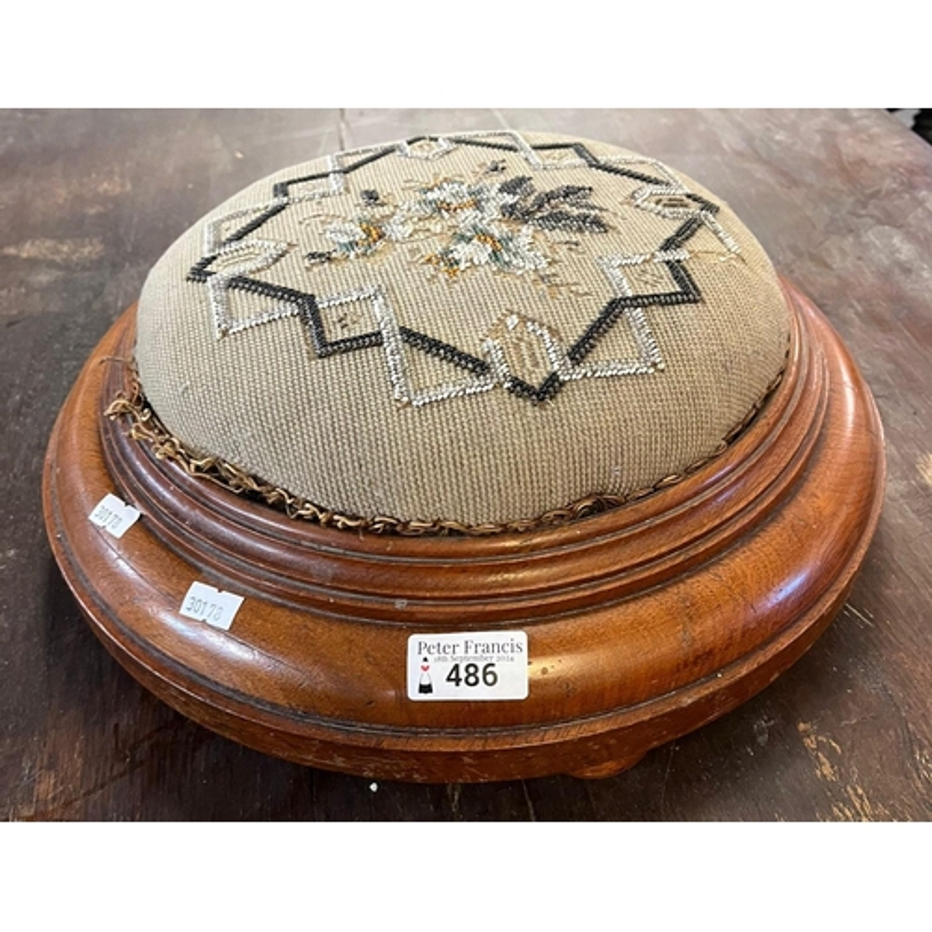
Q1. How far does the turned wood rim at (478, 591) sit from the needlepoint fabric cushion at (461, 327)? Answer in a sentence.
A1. The distance is about 10.2 cm.

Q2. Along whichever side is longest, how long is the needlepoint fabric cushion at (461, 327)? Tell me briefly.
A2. Roughly 25.5 cm at its longest.

